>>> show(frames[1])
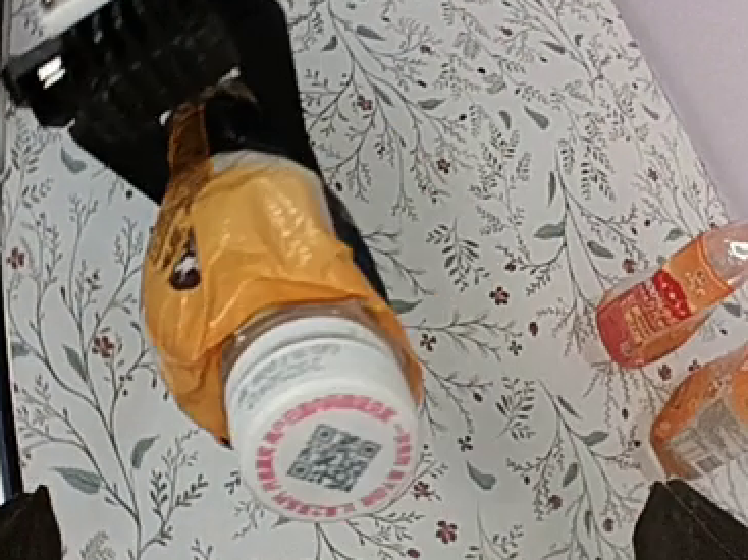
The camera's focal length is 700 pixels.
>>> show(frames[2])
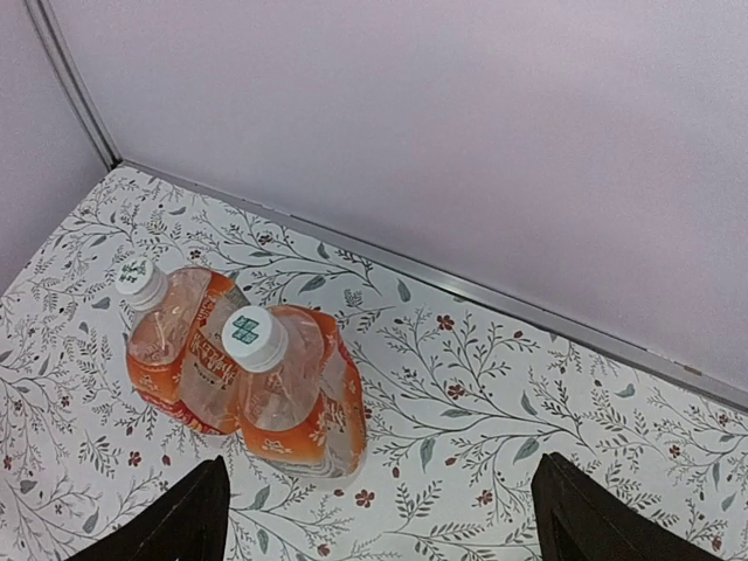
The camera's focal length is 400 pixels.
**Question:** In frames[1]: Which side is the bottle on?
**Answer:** right

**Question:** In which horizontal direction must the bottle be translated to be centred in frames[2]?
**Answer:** right

